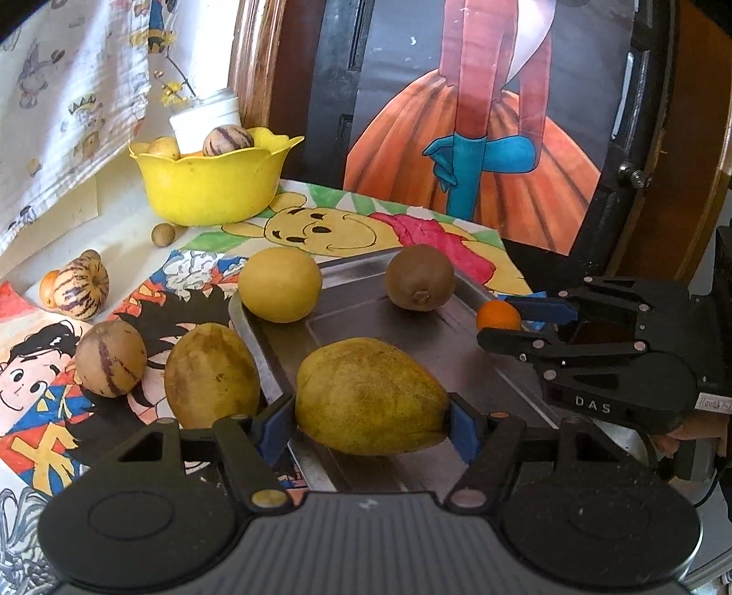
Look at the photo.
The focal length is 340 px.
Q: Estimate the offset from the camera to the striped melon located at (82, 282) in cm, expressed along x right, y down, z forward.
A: (-21.6, -2.6, 18.7)
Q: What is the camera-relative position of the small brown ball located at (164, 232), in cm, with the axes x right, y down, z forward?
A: (-22.1, -9.1, 30.9)
